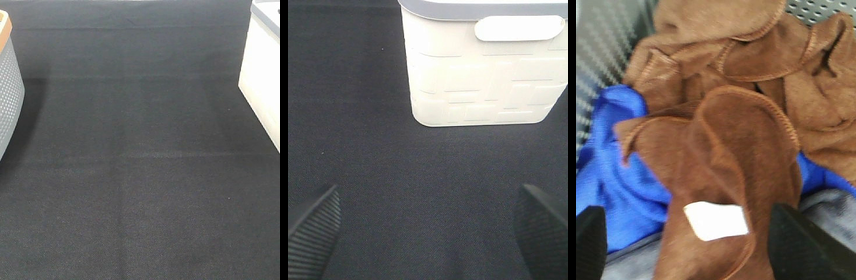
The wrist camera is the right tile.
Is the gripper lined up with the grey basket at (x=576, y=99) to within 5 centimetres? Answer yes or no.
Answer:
no
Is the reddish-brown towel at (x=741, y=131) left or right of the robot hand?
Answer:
Going by the photo, right.
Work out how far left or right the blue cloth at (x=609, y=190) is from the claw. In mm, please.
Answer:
Best guess: 56 millimetres to the left.
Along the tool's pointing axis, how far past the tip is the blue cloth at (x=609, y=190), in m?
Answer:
About 0.111 metres.
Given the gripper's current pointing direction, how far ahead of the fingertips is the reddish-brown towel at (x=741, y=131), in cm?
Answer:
About 10.8 centimetres.
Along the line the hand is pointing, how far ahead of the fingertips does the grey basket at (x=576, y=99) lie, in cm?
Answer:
I'd say 10.9 centimetres.
